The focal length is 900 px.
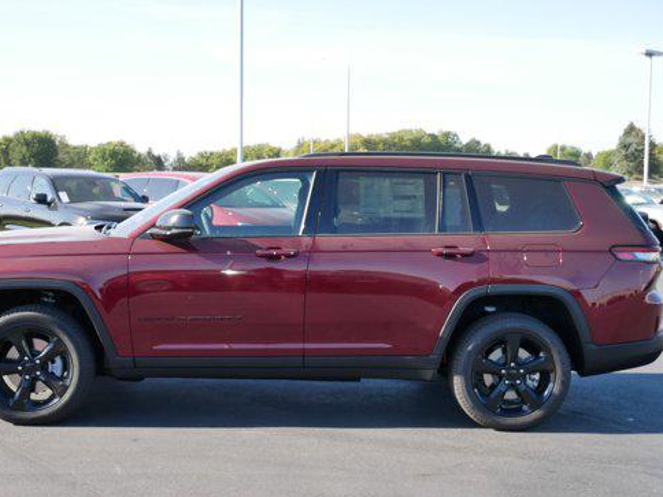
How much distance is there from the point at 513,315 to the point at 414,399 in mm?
1224

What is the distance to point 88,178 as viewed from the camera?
52.8 ft

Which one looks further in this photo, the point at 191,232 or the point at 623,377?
the point at 623,377

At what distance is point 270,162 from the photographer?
5.92 m

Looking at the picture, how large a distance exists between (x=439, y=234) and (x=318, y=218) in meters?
0.78

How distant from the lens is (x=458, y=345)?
587cm

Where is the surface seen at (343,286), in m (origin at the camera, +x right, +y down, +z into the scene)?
(0.07, 0.24, 5.67)

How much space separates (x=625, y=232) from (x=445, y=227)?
1.20 meters

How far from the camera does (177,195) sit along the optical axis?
19.8 ft

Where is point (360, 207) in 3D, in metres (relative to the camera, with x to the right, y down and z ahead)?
(0.19, -0.27, 5.83)

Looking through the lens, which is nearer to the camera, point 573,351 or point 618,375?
point 573,351

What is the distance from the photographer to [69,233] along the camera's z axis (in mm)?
5989

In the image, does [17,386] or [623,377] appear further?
[623,377]

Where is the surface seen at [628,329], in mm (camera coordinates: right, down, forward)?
(1936, 528, 5942)

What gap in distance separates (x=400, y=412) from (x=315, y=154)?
190 cm

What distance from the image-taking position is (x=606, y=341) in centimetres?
591

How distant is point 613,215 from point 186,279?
9.26 ft

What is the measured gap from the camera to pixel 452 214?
587 centimetres

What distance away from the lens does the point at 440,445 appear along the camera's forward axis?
218 inches

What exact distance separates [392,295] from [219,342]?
114 centimetres

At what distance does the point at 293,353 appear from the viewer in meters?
5.72
